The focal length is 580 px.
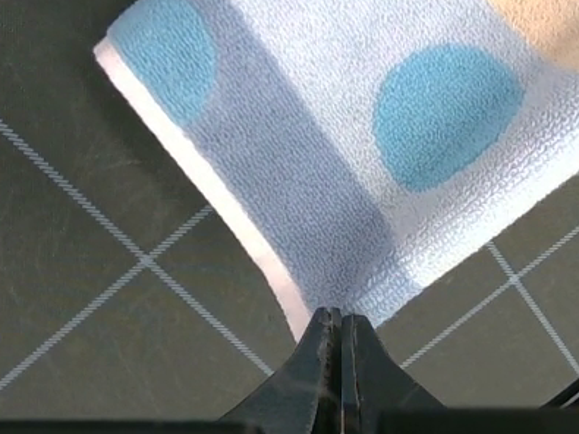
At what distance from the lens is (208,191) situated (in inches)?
6.70

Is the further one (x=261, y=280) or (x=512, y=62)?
(x=261, y=280)

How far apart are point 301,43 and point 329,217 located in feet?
0.16

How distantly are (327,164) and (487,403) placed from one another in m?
0.16

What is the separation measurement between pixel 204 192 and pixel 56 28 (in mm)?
72

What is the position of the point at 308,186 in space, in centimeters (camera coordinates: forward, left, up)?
(16.6, -0.6, 0.8)

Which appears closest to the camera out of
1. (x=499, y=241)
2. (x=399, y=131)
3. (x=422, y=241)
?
(x=422, y=241)

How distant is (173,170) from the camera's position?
0.21 meters

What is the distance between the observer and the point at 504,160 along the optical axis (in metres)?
0.14

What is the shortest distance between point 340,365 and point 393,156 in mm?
77

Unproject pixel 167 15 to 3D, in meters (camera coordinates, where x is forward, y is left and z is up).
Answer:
(0.167, 0.033, 0.055)

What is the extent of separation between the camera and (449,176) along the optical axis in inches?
5.89

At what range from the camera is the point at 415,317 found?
0.24 meters

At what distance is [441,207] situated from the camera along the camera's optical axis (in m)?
0.14

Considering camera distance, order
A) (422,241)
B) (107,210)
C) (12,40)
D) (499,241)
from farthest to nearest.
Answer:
(499,241), (107,210), (12,40), (422,241)

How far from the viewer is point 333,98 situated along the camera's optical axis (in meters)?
0.17

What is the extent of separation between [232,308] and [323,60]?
10.5 cm

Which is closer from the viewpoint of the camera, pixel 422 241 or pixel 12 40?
pixel 422 241

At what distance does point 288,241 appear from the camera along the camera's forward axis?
0.17m

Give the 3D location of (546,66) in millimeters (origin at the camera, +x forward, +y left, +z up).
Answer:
(150, -69, 40)

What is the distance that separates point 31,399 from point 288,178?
0.471 feet

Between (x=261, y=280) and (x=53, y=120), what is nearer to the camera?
(x=53, y=120)

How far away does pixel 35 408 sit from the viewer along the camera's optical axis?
0.23 meters
